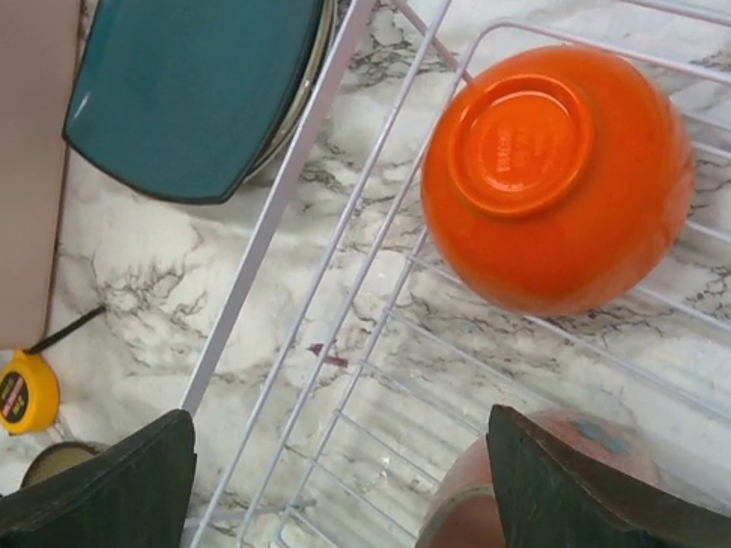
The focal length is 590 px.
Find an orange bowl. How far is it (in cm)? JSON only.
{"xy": [558, 169], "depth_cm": 20.3}
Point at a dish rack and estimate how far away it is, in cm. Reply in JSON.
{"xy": [387, 375], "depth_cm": 31.7}
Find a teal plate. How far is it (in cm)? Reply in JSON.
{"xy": [194, 60], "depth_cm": 35.6}
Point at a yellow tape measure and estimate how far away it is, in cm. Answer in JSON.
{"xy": [23, 398], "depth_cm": 44.4}
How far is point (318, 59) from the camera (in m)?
0.32
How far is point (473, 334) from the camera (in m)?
0.30
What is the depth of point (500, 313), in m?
0.30
